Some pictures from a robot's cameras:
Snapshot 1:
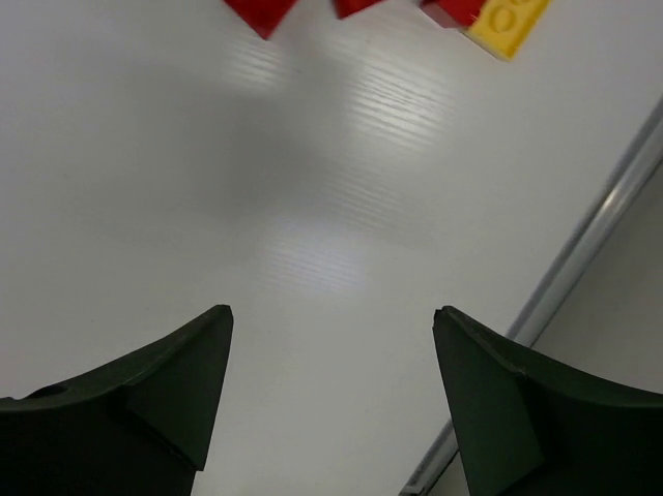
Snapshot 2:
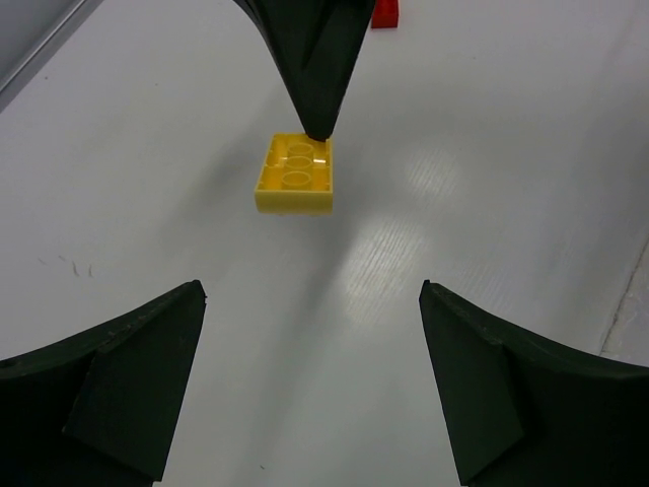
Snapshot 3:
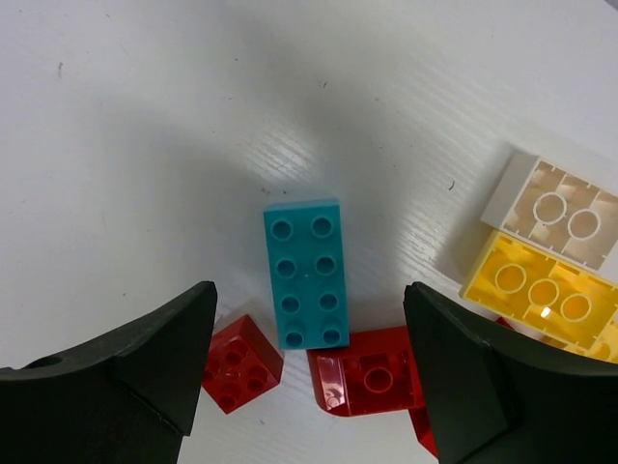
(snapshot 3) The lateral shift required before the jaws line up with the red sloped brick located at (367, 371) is 2.5 centimetres to the right.
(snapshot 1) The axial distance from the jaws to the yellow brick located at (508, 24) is 15.8 centimetres.
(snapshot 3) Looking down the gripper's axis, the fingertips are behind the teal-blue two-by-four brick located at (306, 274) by 1.1 centimetres.
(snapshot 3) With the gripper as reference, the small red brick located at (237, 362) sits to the left.
